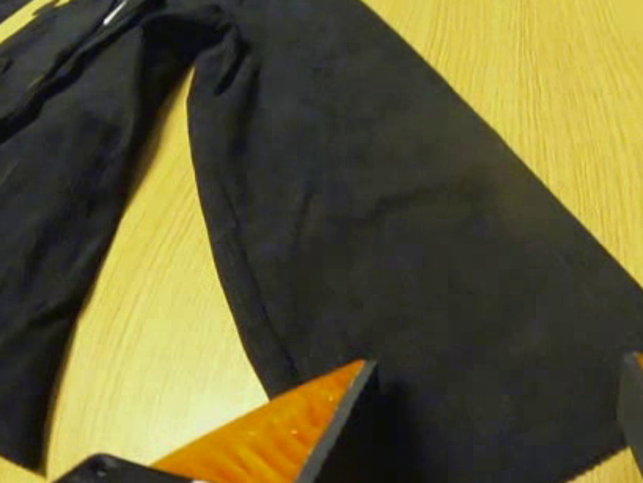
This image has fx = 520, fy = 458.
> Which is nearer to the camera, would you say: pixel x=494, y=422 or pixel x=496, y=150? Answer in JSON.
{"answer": "pixel x=494, y=422"}
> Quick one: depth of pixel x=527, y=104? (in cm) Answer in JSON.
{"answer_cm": 23.8}
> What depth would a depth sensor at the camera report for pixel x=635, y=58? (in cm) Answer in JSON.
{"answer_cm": 24.2}
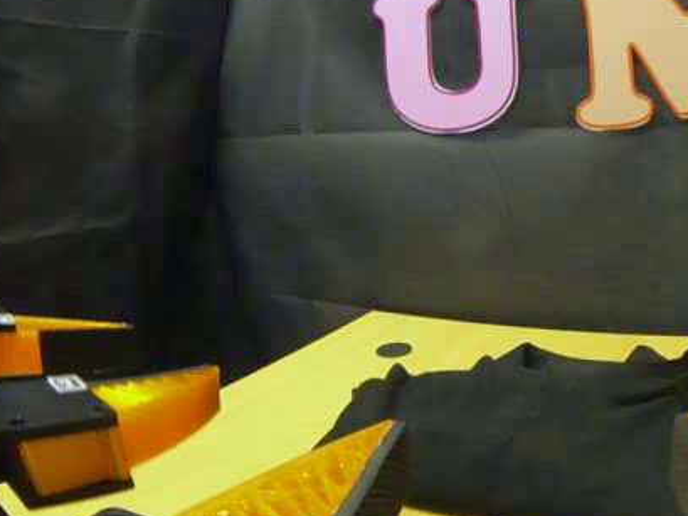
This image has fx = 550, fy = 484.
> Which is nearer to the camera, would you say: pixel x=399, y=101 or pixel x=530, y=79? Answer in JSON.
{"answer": "pixel x=530, y=79"}
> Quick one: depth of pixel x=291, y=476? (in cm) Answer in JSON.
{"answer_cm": 12.0}
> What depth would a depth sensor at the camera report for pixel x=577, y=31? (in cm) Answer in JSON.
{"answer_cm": 72.3}
